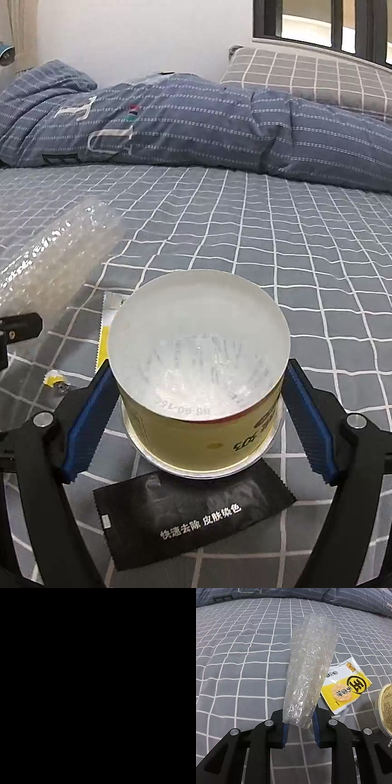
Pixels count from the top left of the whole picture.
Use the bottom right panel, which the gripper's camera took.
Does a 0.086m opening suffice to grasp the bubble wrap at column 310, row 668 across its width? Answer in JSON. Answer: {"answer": true}
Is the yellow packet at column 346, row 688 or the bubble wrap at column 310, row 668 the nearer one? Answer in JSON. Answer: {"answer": "bubble wrap"}
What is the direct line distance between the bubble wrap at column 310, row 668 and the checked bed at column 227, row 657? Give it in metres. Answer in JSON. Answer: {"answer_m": 0.21}
